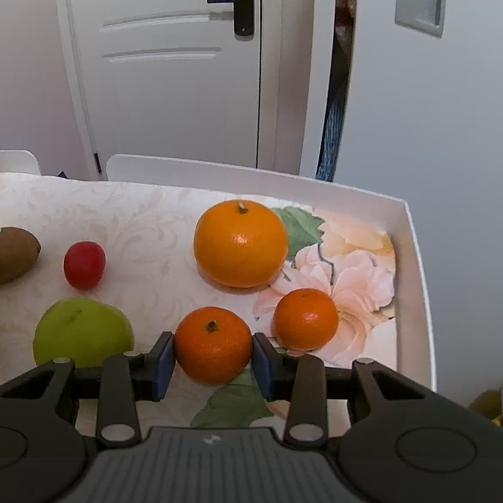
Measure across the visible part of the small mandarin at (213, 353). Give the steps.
Real size ≈ 3.4 cm
Edges: (213, 306), (213, 385)
Size in the image = 385 - 306 = 79 px
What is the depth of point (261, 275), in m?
0.189
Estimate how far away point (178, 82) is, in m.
1.030
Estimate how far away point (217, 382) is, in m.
0.130
